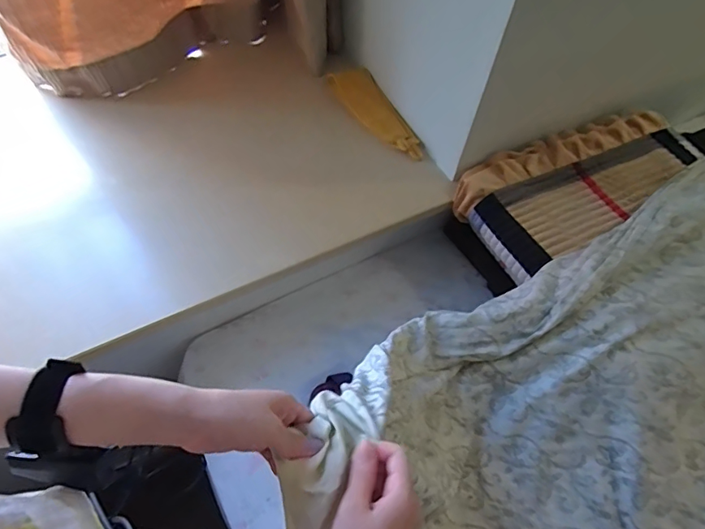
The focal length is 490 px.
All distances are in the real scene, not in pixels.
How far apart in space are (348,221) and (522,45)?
15.24 inches

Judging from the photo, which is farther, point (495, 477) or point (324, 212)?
point (324, 212)

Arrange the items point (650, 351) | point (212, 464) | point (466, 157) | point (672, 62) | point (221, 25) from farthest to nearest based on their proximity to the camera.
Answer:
point (221, 25), point (672, 62), point (466, 157), point (212, 464), point (650, 351)

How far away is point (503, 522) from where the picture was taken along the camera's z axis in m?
0.715

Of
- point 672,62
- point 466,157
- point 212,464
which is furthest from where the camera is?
point 672,62

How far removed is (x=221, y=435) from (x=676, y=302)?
0.696 m

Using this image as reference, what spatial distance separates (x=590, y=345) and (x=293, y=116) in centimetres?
70.3

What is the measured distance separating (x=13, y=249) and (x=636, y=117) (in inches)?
46.81

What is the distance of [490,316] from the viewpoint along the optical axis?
74.4cm

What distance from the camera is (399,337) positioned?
0.720 metres

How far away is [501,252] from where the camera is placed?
0.857 m

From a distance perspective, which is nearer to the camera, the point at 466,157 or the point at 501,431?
the point at 501,431

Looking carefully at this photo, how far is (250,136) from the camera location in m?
0.959

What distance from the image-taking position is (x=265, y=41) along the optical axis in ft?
3.767

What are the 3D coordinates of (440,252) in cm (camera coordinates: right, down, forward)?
(18.3, -2.5, 101.5)

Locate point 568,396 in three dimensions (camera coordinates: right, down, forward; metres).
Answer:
(0.320, 0.195, 0.721)

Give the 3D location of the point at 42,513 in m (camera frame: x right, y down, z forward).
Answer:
(-0.199, 0.161, 0.313)

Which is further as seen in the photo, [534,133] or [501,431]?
[534,133]

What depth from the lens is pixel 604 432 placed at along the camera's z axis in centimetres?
71.9

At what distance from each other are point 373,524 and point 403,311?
59.8 cm

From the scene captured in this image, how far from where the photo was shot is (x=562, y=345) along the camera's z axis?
731 mm

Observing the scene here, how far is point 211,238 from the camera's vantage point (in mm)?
829

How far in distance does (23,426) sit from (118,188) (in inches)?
24.53
